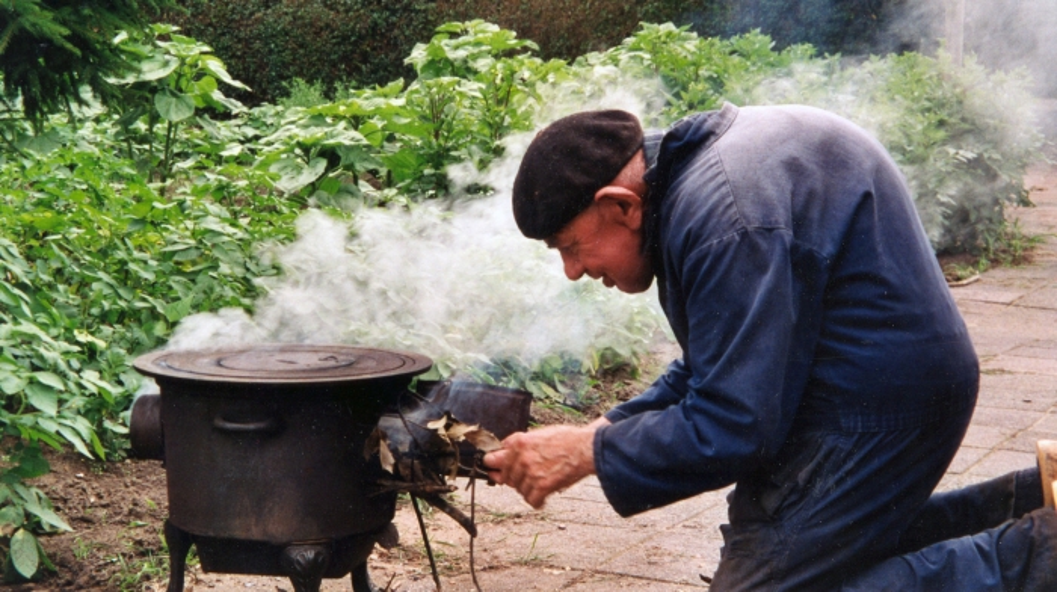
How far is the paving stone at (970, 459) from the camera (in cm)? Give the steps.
Opposite edges: (947, 473), (978, 447)
Physical span ~ 17.4 cm
Span in pixels = sqrt((978 - 947)**2 + (473 - 447)**2) = 40 px
Focal length ~ 1190 px
Distance = focal length * physical span / span in pixels = 1190 * 17.4 / 40 = 517.6 cm
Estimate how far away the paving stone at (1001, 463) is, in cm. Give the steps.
Opposite edges: (967, 473), (1034, 453)
Physical span ~ 29.3 cm
Span in pixels = sqrt((1034 - 967)**2 + (473 - 453)**2) = 70 px
Distance = focal length * physical span / span in pixels = 1190 * 29.3 / 70 = 498.1 cm
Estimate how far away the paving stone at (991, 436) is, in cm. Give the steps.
Opposite edges: (968, 428), (1012, 433)
Physical span ~ 20.3 cm
Span in pixels = sqrt((1012 - 968)**2 + (433 - 428)**2) = 44 px
Distance = focal length * physical span / span in pixels = 1190 * 20.3 / 44 = 549.0 cm
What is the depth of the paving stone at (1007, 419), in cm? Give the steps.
Opposite edges: (974, 411), (1041, 418)
Physical span ~ 32.2 cm
Span in pixels = sqrt((1041 - 974)**2 + (418 - 411)**2) = 67 px
Distance = focal length * physical span / span in pixels = 1190 * 32.2 / 67 = 571.9 cm
